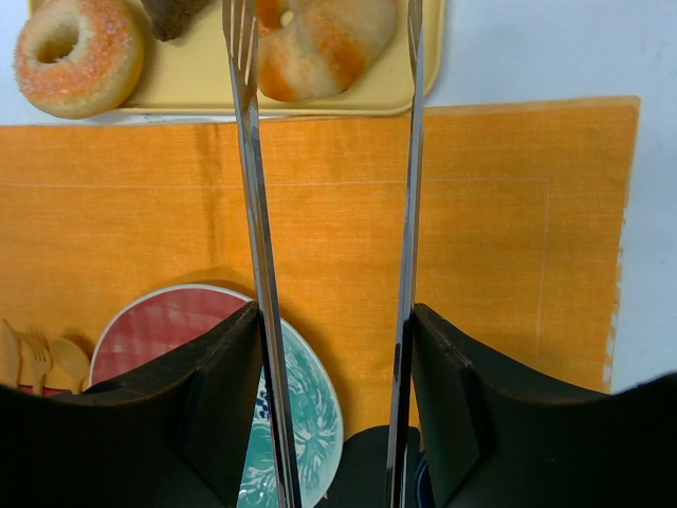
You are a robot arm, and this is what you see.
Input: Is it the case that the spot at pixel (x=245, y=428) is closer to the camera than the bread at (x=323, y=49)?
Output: yes
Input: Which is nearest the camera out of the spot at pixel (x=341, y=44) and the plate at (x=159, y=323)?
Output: the spot at pixel (x=341, y=44)
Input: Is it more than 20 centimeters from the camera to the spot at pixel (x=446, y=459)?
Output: no
